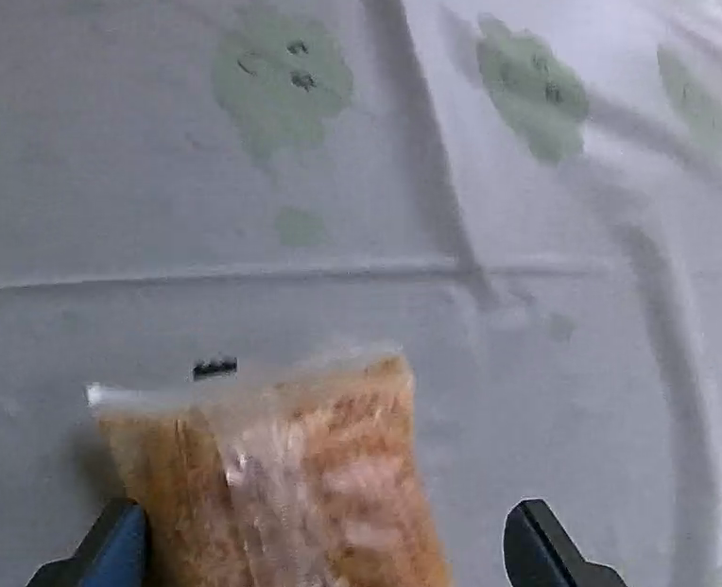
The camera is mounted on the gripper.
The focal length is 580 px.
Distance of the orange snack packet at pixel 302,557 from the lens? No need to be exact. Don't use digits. ten centimetres
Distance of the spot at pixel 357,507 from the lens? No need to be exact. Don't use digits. ten centimetres
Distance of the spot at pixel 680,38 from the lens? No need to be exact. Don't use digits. twenty-five centimetres
